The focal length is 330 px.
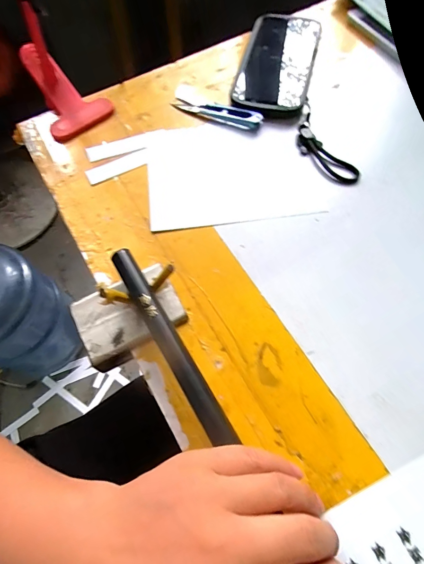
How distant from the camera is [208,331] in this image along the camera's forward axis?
0.26 metres

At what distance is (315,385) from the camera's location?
24.4cm

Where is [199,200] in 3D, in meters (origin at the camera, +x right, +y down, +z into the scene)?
(-0.013, -0.086, 0.347)

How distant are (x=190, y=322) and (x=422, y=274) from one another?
200 millimetres

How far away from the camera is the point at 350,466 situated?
8.75 inches

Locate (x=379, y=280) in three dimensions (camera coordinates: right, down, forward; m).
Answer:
(0.140, -0.001, 0.276)

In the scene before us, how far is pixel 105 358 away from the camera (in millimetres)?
252

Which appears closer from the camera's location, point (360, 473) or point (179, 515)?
point (179, 515)

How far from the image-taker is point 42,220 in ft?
3.76

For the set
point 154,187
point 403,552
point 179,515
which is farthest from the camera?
point 154,187

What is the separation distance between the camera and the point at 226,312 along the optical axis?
0.27 meters

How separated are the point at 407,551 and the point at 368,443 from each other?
2.40 inches

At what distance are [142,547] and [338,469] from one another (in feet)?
0.44

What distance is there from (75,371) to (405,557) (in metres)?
0.93

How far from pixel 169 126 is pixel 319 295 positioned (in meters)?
0.24

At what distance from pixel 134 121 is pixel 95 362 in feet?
0.86

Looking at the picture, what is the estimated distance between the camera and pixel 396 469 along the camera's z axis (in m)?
0.22

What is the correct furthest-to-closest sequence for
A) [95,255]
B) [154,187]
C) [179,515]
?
[154,187] → [95,255] → [179,515]

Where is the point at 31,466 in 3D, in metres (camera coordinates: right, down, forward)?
(-0.116, 0.119, 0.212)

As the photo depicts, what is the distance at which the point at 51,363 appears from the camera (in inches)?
37.16

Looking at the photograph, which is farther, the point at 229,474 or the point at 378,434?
the point at 378,434

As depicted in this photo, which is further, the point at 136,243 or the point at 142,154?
the point at 142,154

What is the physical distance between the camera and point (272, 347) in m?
0.26
